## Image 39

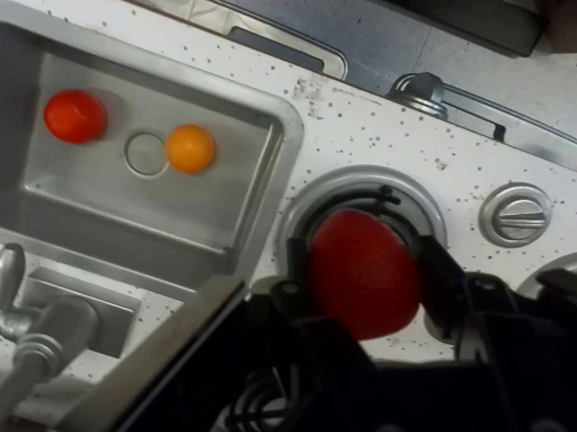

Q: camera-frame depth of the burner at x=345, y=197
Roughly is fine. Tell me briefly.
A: Maybe 35 cm.
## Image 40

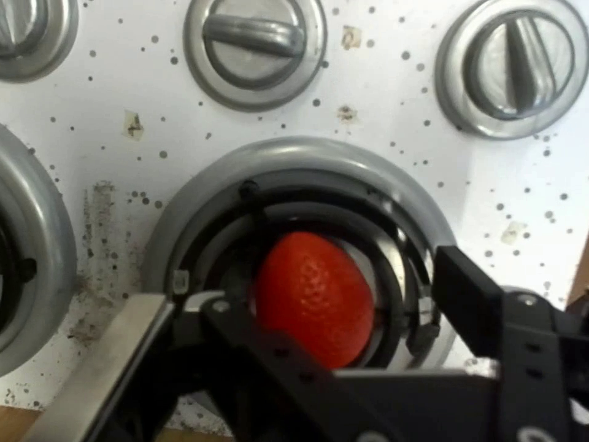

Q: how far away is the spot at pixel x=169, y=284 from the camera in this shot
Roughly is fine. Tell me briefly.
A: About 20 cm from the camera.
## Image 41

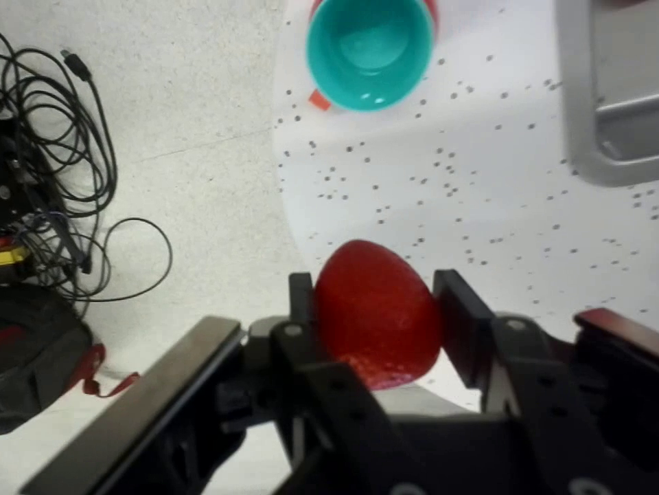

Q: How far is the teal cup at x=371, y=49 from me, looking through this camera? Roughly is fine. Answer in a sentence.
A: It's 26 cm away.
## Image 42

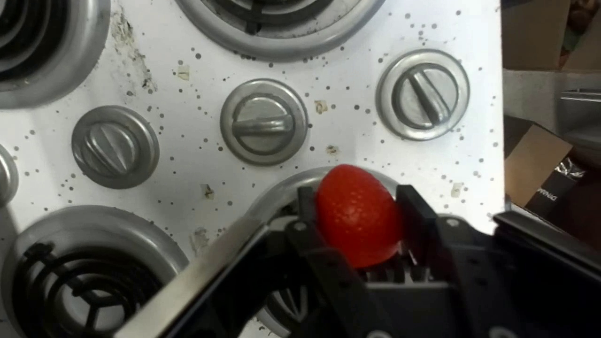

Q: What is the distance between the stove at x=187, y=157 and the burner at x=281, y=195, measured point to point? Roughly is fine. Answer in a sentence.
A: That's roughly 7 cm.
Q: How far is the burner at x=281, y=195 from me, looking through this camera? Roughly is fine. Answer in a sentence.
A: The depth is 23 cm.
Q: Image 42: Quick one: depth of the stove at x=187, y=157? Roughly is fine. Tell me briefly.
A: About 23 cm.
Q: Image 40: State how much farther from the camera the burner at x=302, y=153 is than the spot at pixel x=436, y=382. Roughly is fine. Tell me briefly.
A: Roughly 9 cm.
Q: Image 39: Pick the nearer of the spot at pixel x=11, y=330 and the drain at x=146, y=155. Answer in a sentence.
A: The spot at pixel x=11, y=330 is in front.
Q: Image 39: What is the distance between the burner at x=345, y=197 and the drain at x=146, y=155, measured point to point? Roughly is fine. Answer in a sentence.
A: It's about 19 cm.
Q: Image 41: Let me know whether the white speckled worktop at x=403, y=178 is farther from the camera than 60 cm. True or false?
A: false
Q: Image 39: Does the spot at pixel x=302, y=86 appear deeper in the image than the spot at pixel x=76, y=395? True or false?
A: false
